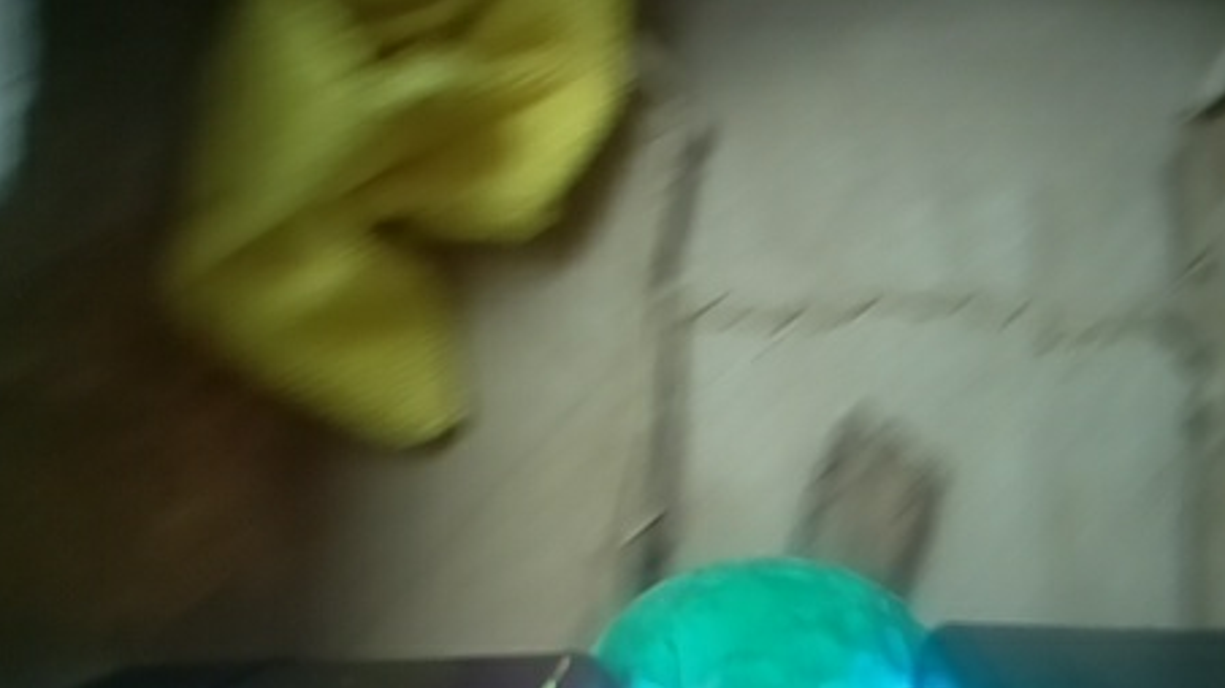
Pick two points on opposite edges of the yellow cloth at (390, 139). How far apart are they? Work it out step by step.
True size ≈ 6.3 cm
Edges: (210, 92), (569, 186)
Size in pixels = √((569 − 210)² + (186 − 92)²) = 371 px
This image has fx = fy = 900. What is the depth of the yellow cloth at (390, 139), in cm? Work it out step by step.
Depth = focal length × true size ÷ size in pixels = 900 × 6.3 ÷ 371 = 15.3 cm
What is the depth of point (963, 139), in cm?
17.8
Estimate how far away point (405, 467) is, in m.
0.190
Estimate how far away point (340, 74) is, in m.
0.128
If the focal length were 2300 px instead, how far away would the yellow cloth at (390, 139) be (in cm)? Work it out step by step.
Depth = focal length × true size ÷ size in pixels = 2300 × 6.3 ÷ 371 = 39.1 cm
